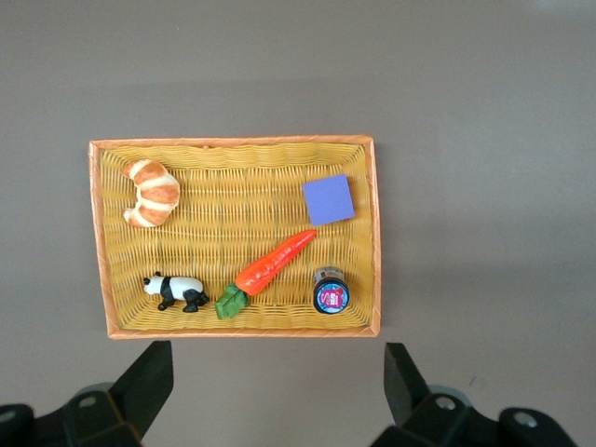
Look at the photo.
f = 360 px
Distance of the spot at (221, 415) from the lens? About 23.5 inches.
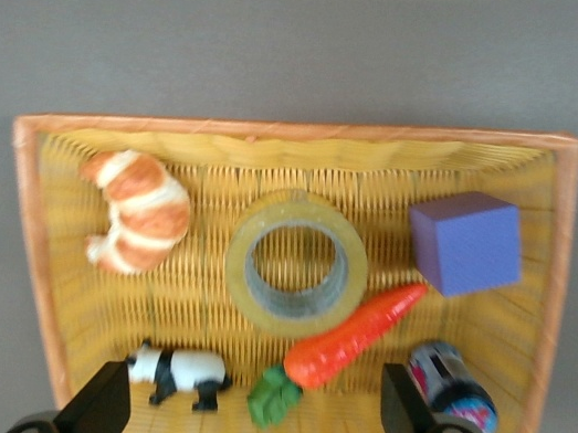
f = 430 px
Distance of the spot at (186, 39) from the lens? About 13.2 inches.
